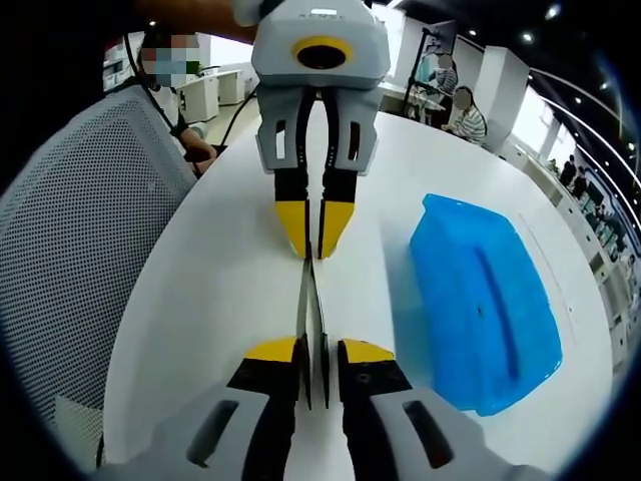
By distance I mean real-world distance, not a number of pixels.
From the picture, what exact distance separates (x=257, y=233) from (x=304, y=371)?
0.384ft

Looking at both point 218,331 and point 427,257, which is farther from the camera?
point 427,257

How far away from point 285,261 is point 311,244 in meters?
0.028

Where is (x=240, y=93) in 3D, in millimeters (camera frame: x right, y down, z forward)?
(-1519, -2840, 3021)

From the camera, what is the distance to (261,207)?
0.199 meters

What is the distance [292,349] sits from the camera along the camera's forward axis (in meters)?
0.094

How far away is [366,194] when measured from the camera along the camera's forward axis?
0.235m

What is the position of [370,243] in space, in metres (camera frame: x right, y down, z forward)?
(0.043, -0.002, 0.186)

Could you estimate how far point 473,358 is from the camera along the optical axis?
0.079 meters

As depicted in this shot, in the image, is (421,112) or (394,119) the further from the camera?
(421,112)

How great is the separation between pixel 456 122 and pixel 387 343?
2.236 meters

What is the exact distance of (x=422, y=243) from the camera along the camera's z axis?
162 mm

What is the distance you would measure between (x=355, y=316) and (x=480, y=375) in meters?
0.092

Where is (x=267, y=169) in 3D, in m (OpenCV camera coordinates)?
(-0.036, -0.050, 0.132)

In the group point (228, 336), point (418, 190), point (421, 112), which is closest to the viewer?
point (228, 336)

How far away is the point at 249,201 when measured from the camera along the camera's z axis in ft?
0.667

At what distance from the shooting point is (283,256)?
16.5cm

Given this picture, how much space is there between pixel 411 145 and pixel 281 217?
37.8 cm

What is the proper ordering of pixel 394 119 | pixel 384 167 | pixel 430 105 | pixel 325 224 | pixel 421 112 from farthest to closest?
1. pixel 421 112
2. pixel 430 105
3. pixel 394 119
4. pixel 384 167
5. pixel 325 224

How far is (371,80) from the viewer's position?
94 millimetres

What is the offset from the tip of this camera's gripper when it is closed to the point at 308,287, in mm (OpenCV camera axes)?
(-13, -31, 25)

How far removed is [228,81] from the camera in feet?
8.708

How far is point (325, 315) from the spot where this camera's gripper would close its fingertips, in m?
0.019

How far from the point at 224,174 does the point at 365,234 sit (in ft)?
0.597

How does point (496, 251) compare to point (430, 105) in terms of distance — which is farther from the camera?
point (430, 105)

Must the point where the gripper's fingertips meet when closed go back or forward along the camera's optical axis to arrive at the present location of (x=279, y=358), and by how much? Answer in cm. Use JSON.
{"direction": "back", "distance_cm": 4.2}

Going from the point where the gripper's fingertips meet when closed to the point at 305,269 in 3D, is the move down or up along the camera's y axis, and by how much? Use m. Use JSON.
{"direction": "up", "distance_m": 0.043}
